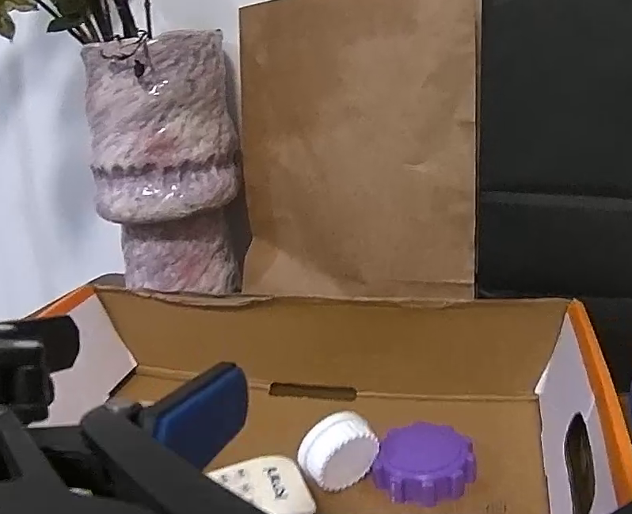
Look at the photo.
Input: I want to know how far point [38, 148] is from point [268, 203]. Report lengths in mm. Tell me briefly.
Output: 392 millimeters or so.
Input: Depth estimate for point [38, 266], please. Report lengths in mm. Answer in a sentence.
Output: The depth is 762 millimeters.
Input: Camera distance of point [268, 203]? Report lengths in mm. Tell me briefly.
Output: Roughly 487 millimeters.
